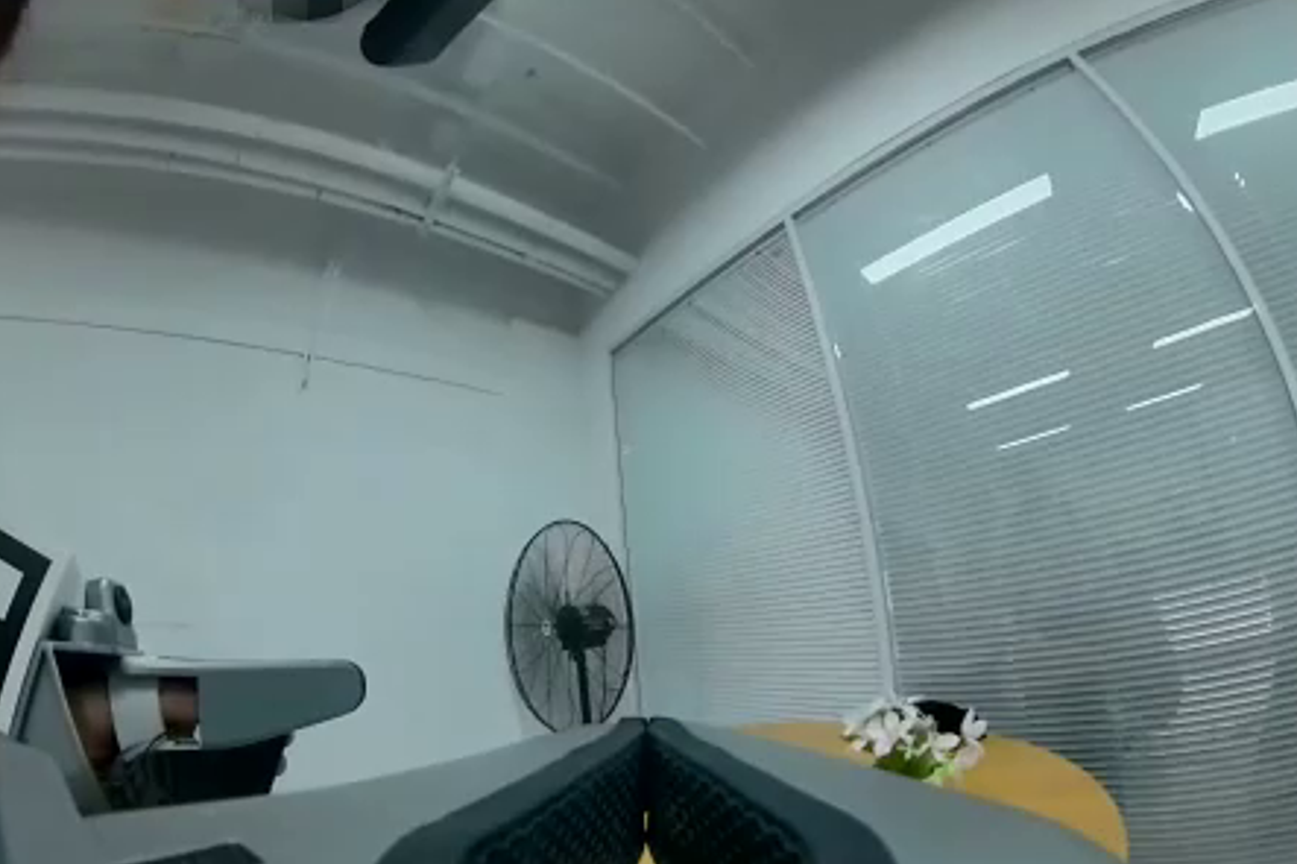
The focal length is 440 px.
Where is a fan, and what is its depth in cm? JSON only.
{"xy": [569, 607], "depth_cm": 159.1}
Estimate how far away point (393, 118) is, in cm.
179.8
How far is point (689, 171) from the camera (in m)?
1.920
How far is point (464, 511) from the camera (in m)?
1.824
